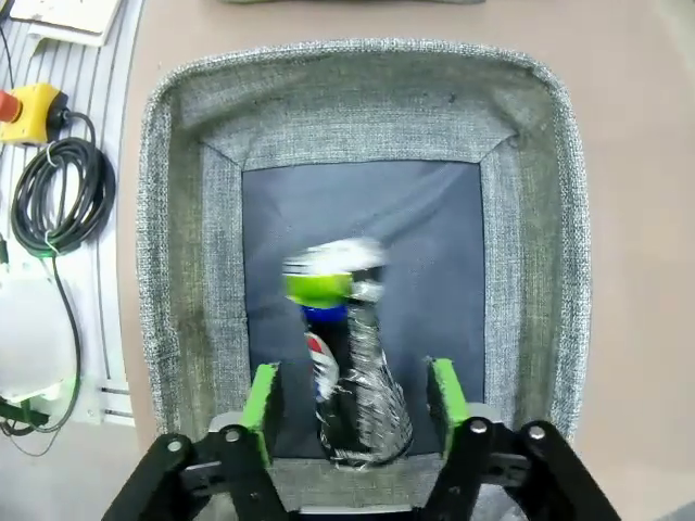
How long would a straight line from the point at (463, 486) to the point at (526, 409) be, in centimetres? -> 18.0 centimetres.
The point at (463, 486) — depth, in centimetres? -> 7.7 centimetres.
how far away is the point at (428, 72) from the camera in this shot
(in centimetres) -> 19.6 centimetres.
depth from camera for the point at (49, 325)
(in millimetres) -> 344 millimetres.
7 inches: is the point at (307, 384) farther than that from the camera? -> Yes.
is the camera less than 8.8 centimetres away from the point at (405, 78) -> No.
